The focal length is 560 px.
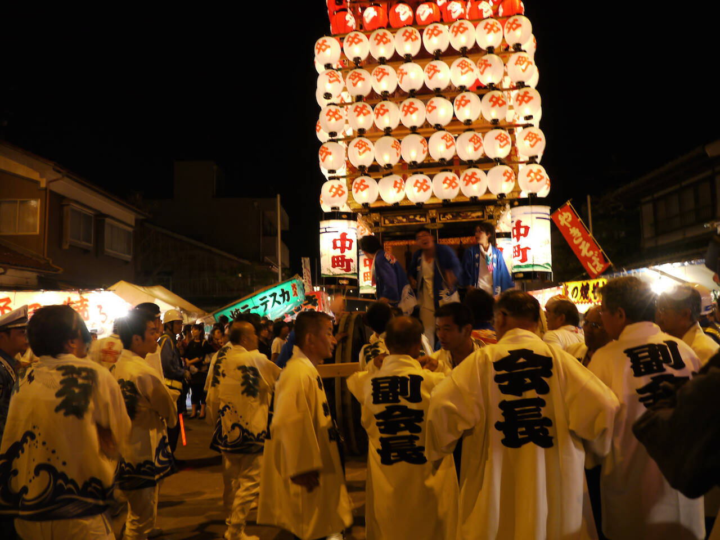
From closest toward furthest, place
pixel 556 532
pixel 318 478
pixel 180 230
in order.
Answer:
pixel 556 532
pixel 318 478
pixel 180 230

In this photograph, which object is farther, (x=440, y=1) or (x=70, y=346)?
(x=440, y=1)

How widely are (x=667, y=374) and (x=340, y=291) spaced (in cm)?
975

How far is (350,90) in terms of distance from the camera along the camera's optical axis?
11.0 m

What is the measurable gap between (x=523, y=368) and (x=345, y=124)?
355 inches

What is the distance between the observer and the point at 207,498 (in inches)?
301

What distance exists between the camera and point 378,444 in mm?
4242

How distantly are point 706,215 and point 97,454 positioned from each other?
20.9m

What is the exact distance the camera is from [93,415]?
335cm

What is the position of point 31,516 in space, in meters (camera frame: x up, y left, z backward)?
(-1.38, 1.84, -3.16)

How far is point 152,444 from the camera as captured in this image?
502 centimetres

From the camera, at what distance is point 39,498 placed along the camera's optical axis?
3158 mm

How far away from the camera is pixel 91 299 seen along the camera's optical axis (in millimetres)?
12211

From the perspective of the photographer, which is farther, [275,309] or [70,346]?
[275,309]

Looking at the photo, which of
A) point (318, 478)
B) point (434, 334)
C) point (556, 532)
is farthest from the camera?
point (434, 334)

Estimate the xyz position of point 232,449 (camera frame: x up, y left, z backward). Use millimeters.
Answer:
(-1982, 1416, -6238)

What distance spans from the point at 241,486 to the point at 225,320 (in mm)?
7357

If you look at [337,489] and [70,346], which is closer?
[70,346]

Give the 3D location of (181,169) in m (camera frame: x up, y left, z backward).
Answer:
(6.60, 11.68, -36.88)

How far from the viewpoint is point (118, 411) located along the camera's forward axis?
3.51 meters

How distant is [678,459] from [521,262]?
900cm

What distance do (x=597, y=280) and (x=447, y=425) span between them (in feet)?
35.6

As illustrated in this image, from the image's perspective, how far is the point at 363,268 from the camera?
13.5 metres
